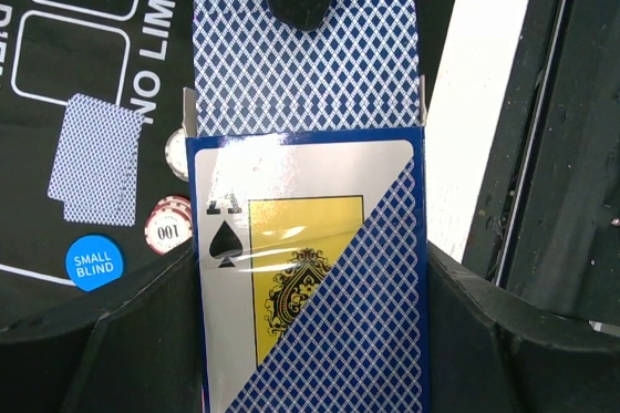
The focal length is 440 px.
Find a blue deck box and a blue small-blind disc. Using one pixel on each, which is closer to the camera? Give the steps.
Blue deck box: at (310, 289), depth ≈ 11.9 cm
Blue small-blind disc: at (93, 261), depth ≈ 37.2 cm
Depths: 11.9 < 37.2
Closer: blue deck box
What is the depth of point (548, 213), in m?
0.366
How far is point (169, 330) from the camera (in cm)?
9.8
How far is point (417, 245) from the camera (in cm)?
11.8
